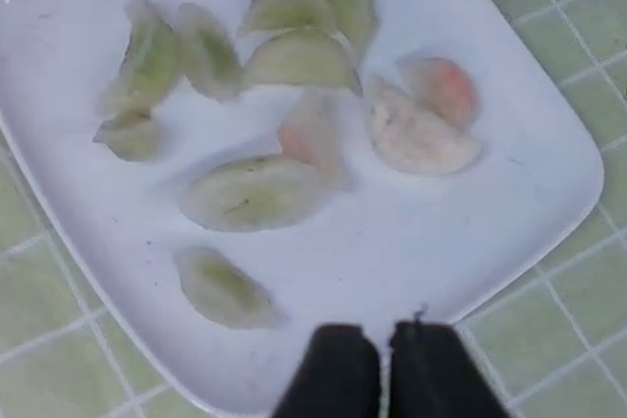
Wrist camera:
Would turning the camera to the left make the white dumpling @ 418,139 drift toward the edge of the frame?
yes

If you faced the camera, which of your ears, right or left, would be nearer to the plate @ 412,246?
left

If you had to point to where the plate @ 412,246 isn't, would you point left or right of centre?
left

Which side edge, left or right, could the white dumpling @ 418,139 reach only after the longer sideways trip?
left

